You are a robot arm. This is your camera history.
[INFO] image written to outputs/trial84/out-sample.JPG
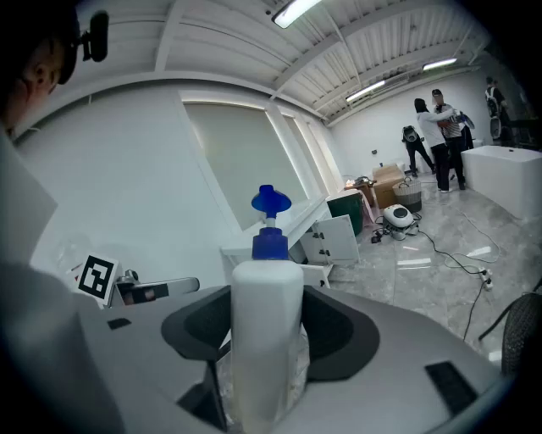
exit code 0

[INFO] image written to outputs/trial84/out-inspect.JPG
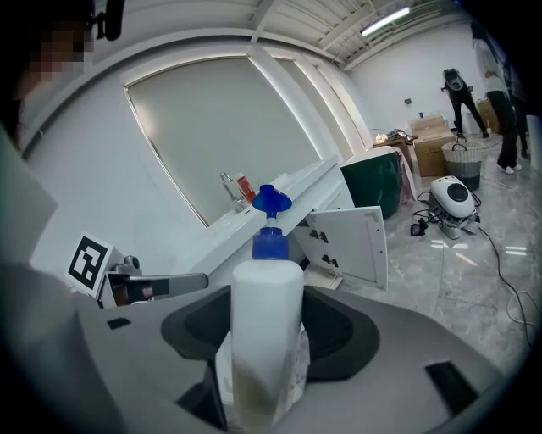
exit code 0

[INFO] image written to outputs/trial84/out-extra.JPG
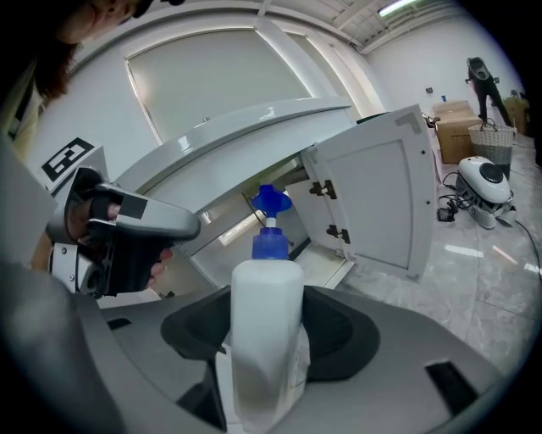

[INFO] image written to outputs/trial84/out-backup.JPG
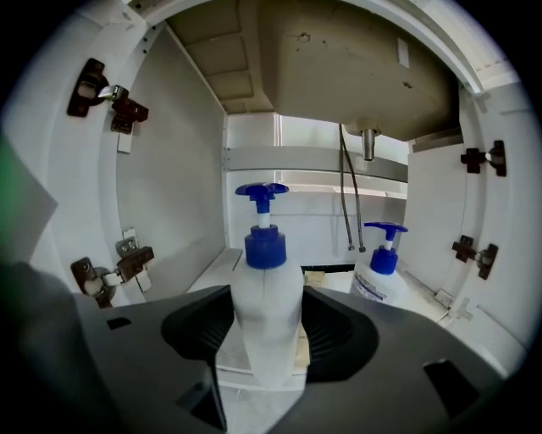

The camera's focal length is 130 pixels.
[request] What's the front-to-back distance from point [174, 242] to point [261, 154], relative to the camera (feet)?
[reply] 0.7 feet.
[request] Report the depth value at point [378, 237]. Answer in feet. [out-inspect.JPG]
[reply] 1.1 feet.
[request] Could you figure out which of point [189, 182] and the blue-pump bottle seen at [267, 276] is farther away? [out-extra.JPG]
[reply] Point [189, 182].
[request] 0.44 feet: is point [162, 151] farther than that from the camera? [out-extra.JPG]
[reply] Yes.
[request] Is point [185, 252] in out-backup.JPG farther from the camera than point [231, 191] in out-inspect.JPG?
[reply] No.
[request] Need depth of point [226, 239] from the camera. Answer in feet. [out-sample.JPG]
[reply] 3.3 feet.
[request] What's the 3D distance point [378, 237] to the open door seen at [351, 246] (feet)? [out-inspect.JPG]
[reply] 0.4 feet.
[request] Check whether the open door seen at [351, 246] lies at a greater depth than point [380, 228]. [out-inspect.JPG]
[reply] Yes.
